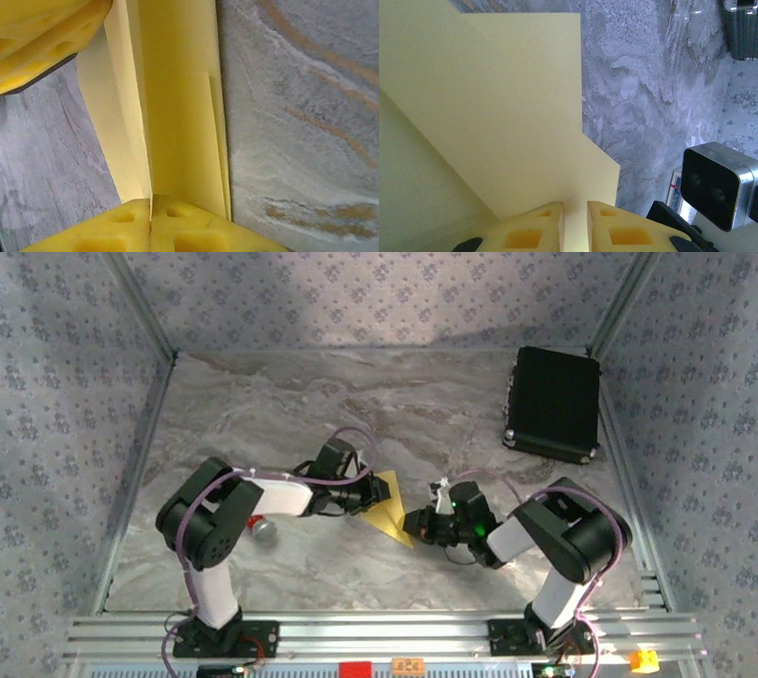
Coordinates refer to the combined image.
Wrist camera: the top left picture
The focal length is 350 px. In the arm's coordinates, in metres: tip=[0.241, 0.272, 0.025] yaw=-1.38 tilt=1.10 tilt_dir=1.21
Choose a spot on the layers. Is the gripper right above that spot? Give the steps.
Layers: pixel (168, 44)
Where the gripper would land: (185, 207)
Gap right in the image ≈ 0.006 m, ignoring height (the point only appears left of the landing spot because of the viewpoint)
Gap up in the image ≈ 0.045 m
Image right, in the arm's axes = (cos(yaw), sin(yaw)) = (cos(-1.38), sin(-1.38)) = (0.190, -0.982)
Image up, in the arm's axes = (-sin(yaw), cos(yaw)) = (0.982, 0.190)
Move = gap right * image right + gap up * image up = 0.006 * (0.190, -0.982) + 0.045 * (0.982, 0.190) = (0.045, 0.003) m
New position = tip + move = (0.241, 0.272) + (0.045, 0.003) = (0.286, 0.275) m
Length of the move = sqrt(0.045^2 + 0.003^2) = 0.045 m
Lined up (within 0.02 m)? 0.045 >= 0.02, so no
